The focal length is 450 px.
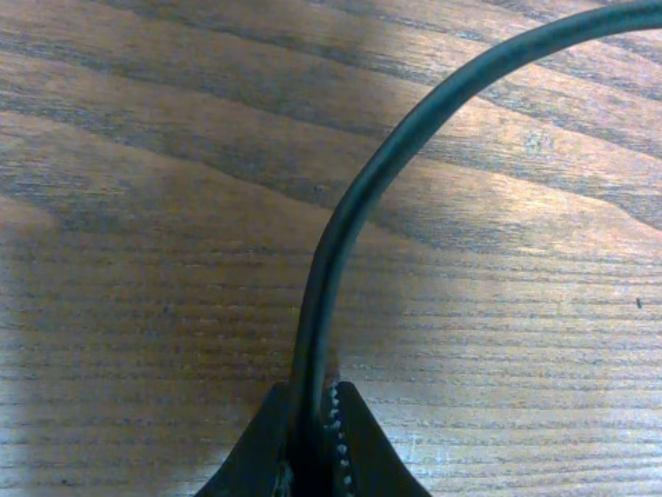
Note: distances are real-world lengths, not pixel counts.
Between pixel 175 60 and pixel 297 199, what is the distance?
0.038 m

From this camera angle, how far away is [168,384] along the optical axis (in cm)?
9.3

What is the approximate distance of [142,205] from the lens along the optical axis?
91mm

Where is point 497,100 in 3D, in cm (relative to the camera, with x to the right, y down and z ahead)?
(4.0, -3.6, 10.9)

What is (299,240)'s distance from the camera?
0.099 metres

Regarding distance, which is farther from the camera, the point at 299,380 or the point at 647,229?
the point at 647,229

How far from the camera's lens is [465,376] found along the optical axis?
0.110 m

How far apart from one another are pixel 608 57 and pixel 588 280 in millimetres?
57

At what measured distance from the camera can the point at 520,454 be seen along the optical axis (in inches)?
4.50

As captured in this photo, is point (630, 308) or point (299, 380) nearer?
point (299, 380)

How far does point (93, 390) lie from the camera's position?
8.9cm

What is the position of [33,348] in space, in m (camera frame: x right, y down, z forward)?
(-0.059, 0.020, 0.086)

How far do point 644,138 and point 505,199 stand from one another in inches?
1.75

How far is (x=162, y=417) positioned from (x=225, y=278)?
0.106 feet

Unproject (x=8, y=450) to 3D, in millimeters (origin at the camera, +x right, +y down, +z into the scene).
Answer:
(-64, 40, 86)

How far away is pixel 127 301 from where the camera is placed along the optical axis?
90 millimetres

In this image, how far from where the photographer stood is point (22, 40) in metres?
0.084

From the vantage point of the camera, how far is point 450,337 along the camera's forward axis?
10.8 cm

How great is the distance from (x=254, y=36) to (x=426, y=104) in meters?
0.041

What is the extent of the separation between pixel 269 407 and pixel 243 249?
0.034m

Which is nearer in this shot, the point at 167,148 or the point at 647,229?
the point at 167,148
